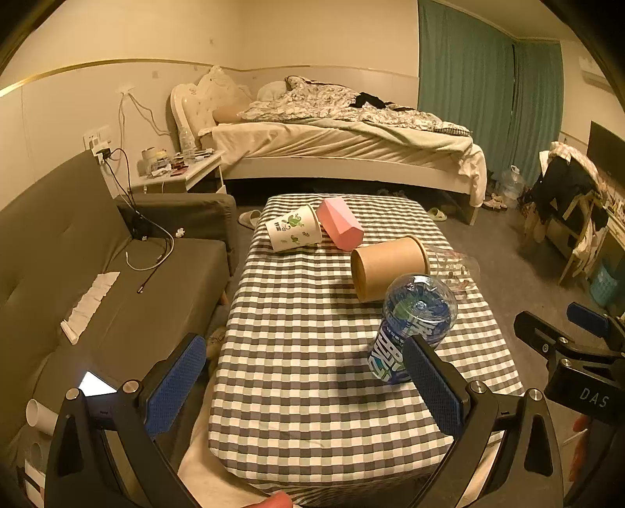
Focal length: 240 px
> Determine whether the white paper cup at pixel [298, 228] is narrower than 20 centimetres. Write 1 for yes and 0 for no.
1
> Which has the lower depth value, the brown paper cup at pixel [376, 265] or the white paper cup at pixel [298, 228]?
brown paper cup
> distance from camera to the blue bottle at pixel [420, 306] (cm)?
18.0
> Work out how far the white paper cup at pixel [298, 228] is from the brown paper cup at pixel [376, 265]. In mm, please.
146
